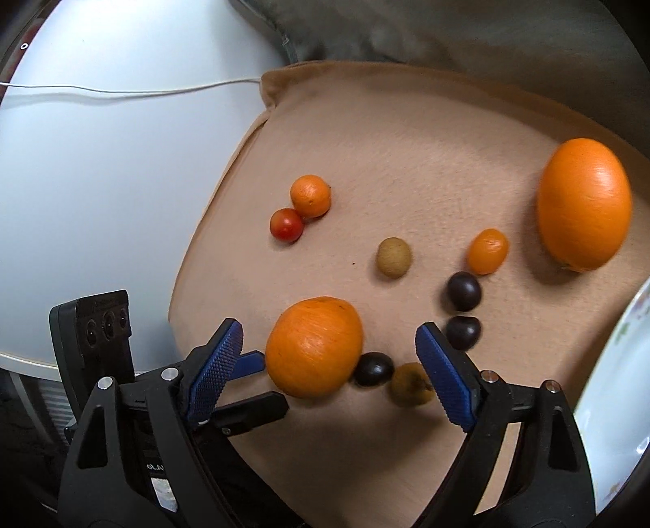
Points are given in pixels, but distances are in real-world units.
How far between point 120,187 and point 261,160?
0.184 metres

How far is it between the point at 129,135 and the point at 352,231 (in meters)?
0.275

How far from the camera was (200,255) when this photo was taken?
1.016 feet

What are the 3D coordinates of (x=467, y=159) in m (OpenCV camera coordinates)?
(0.102, -0.071, 0.152)

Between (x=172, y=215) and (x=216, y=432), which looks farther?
(x=172, y=215)

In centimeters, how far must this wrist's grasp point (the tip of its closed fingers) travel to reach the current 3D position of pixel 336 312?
1.8

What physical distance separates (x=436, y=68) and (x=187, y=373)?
268 millimetres

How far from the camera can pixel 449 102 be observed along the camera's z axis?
165 mm

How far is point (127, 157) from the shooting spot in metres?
0.207

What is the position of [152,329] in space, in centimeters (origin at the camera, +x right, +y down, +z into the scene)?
(-29.6, 12.4, 33.7)

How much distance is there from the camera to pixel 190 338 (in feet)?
0.951

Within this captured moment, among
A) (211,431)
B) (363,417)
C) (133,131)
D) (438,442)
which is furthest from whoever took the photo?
(133,131)

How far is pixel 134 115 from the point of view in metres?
0.187

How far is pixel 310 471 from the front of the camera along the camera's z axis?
0.520 feet

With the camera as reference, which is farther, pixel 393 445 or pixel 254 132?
pixel 254 132

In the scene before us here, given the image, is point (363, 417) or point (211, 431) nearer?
point (211, 431)

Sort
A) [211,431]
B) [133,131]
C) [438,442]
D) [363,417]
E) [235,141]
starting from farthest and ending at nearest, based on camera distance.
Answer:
[235,141] → [133,131] → [363,417] → [438,442] → [211,431]

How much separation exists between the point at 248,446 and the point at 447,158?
325 millimetres

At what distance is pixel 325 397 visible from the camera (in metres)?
0.172

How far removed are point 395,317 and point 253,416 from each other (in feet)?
0.358

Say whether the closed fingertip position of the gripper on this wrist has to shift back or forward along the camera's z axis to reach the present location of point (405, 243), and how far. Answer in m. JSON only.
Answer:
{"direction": "forward", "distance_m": 0.027}

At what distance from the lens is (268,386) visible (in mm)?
202

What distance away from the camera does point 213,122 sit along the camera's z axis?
265mm

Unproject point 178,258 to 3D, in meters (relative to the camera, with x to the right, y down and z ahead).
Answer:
(-0.219, 0.003, 0.326)

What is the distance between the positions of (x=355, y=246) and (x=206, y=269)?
0.204m

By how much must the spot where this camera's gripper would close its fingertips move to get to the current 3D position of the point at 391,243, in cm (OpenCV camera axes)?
(4.0, -4.5, 2.7)

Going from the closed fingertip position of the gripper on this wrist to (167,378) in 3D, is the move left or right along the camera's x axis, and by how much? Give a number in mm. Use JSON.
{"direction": "left", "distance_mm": 54}
